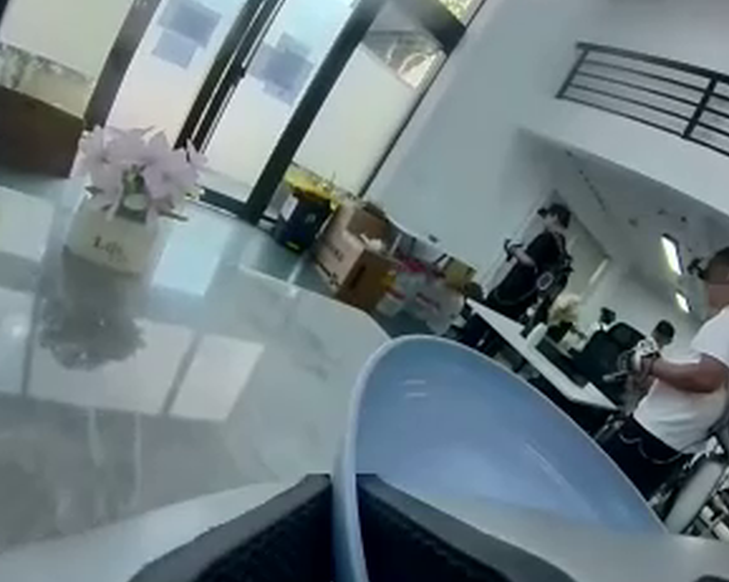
From the lens, the spot at (162, 16) is about 220 centimetres away.
From the lens, the spot at (258, 71) is about 275 centimetres away.
From the lens, the spot at (626, 39) is about 329 centimetres away.
From the lens, the spot at (440, 94) is about 337 centimetres away.
From the lens, the spot at (165, 59) is about 237 centimetres away.
